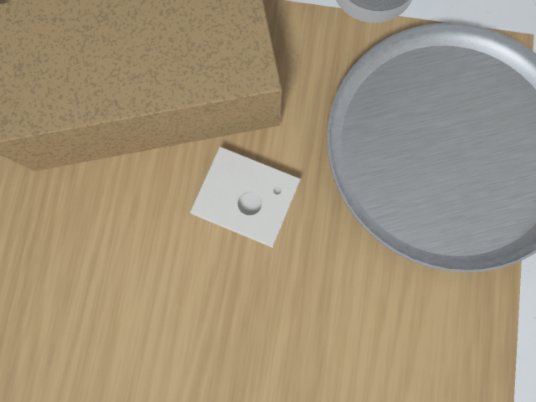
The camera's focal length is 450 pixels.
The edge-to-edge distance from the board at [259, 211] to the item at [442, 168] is 0.02m.
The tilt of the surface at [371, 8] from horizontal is 89 degrees.
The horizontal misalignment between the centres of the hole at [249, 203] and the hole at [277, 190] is 0.02m.
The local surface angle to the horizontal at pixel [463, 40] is 32 degrees.
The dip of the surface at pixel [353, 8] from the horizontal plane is 90 degrees.
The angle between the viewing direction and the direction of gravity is 11 degrees.
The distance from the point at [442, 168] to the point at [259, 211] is 0.13m.
